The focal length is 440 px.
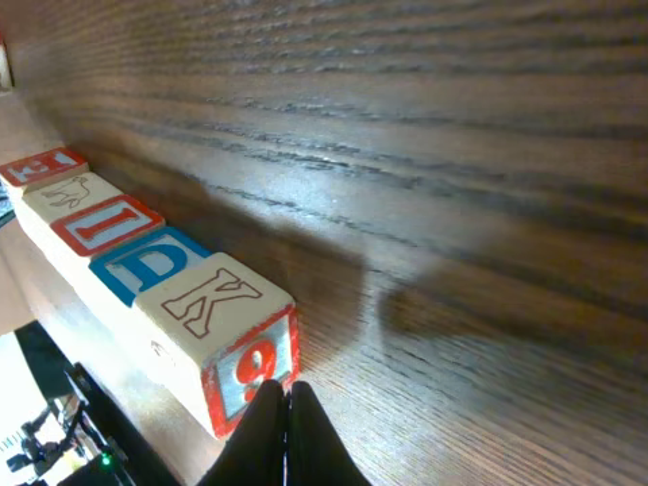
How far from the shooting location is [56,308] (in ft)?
1.629

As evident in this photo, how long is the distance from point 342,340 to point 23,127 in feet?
0.768

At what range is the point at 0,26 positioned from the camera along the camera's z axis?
182mm

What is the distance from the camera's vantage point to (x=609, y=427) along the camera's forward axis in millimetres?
65

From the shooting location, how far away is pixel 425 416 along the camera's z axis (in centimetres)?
9.3

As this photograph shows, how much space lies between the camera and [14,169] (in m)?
0.169

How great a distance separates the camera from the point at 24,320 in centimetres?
83.6

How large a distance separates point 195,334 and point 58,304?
1.494ft

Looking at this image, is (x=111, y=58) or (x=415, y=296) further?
(x=111, y=58)

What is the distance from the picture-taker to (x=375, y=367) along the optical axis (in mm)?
98

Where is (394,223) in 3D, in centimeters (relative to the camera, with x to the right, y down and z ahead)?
(1.2, -0.3, 7.6)

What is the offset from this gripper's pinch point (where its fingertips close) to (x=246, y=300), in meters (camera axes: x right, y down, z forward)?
(-0.010, -0.021, 0.011)

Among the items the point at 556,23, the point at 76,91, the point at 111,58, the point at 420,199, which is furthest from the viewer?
the point at 76,91

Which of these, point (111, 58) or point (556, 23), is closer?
point (556, 23)

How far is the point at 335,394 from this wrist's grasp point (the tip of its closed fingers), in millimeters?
24

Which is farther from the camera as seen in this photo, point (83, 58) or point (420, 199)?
point (83, 58)

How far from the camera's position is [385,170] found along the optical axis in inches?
2.85

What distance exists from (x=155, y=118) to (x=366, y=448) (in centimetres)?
10.6

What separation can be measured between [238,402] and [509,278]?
0.070m

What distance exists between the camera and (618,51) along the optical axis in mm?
46

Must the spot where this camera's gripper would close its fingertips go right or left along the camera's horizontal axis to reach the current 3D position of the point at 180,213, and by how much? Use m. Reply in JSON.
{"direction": "left", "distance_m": 0.036}

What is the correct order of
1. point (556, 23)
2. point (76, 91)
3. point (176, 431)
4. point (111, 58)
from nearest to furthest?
point (556, 23), point (111, 58), point (76, 91), point (176, 431)

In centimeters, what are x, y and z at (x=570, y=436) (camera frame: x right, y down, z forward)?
(3.8, 3.0, 7.0)

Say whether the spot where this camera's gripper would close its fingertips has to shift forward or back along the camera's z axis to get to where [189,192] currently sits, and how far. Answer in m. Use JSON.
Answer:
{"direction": "forward", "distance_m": 0.029}

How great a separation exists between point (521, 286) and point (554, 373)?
0.047ft

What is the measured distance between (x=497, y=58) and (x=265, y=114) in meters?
0.046

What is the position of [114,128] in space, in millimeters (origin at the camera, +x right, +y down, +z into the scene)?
(-71, -39, 142)
